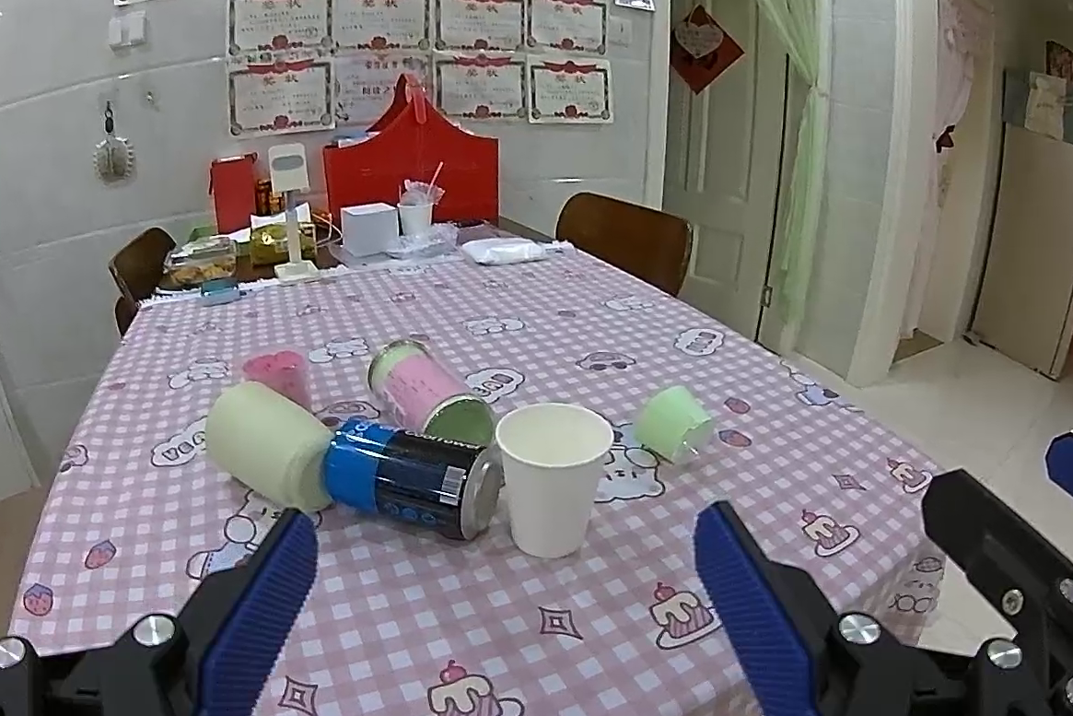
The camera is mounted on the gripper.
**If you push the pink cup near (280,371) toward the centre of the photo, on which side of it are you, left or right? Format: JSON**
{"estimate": "left"}

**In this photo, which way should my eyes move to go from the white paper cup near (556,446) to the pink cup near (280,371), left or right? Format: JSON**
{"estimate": "left"}

